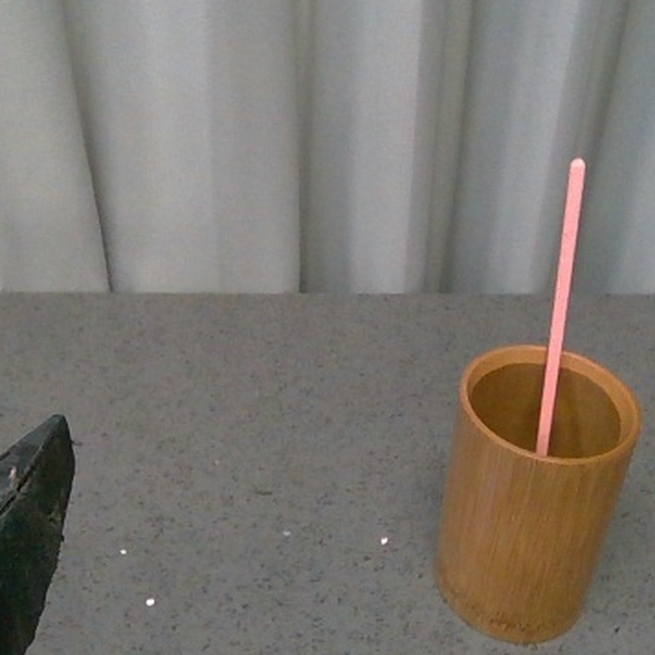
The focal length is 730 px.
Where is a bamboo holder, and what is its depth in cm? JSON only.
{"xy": [525, 514], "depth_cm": 32.4}
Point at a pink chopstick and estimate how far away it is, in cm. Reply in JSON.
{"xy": [569, 230], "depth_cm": 36.0}
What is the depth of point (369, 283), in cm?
66.4
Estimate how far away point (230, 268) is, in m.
0.641
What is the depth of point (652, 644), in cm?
36.8
